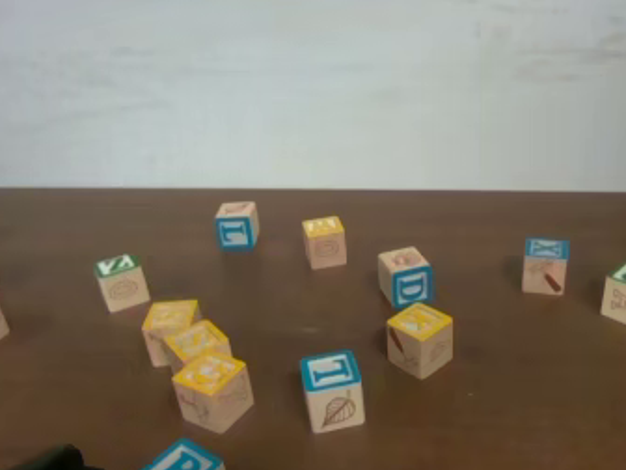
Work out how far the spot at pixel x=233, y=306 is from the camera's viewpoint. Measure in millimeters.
460
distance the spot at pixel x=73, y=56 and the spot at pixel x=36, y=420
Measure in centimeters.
40.8
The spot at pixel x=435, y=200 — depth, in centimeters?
59.3
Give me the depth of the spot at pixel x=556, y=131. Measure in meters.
0.561
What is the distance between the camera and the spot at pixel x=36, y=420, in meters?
0.373
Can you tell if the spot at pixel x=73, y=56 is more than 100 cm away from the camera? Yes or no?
No
